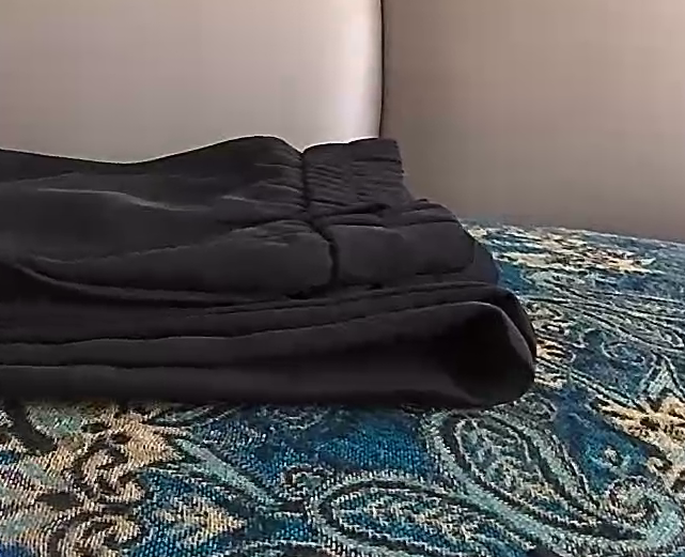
the point at column 220, row 46 vs the point at column 596, row 347 farther:
the point at column 220, row 46
far object the point at column 444, row 405 vs the point at column 168, row 499:
the point at column 444, row 405
closest to lens, the point at column 90, row 267 or the point at column 195, row 32:
the point at column 90, row 267
the point at column 90, row 267 ↔ the point at column 596, row 347 distance:
167 mm
the point at column 68, row 93 z-depth:
525 mm
